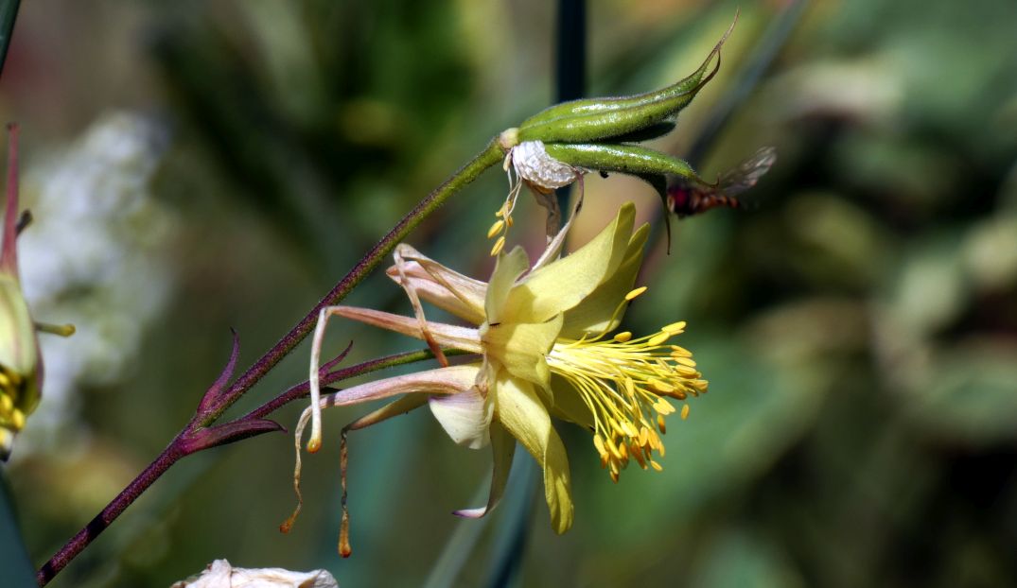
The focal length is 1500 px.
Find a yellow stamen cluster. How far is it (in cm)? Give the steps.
Position in the image: (628, 390)
Edges: (626, 297), (655, 469)
Size in pixels = √((655 − 626)² + (469 − 297)²) = 174 px
Real size ≈ 2.3 cm
Depth = focal length × real size / size in pixels = 1500 × 2.3 / 174 = 19.8 cm
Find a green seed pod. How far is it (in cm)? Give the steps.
Position in the image: (619, 109)
Edges: (518, 139), (716, 72)
Size in pixels = √((716 − 518)² + (139 − 72)²) = 209 px
Real size ≈ 2.4 cm
Depth = focal length × real size / size in pixels = 1500 × 2.4 / 209 = 17.2 cm
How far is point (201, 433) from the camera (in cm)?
17.0
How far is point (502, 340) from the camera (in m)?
0.183
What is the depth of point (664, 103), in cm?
16.9
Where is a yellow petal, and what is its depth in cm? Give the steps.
Position in the image: (537, 441)
Edges: (502, 371), (571, 521)
Size in pixels = √((571 − 502)² + (521 − 371)²) = 165 px
Real size ≈ 2.0 cm
Depth = focal length × real size / size in pixels = 1500 × 2.0 / 165 = 18.2 cm
